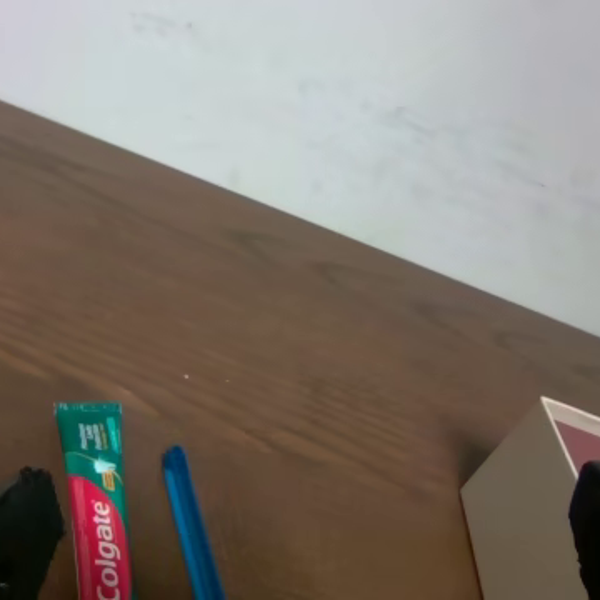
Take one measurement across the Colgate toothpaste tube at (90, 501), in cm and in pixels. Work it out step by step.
Real size ≈ 2.3 cm
Opposite edges: (71, 503), (124, 499)
Size in pixels = √((124 − 71)² + (503 − 499)²) = 53 px
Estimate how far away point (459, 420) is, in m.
0.427
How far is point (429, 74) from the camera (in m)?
0.537
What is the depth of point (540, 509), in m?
0.283
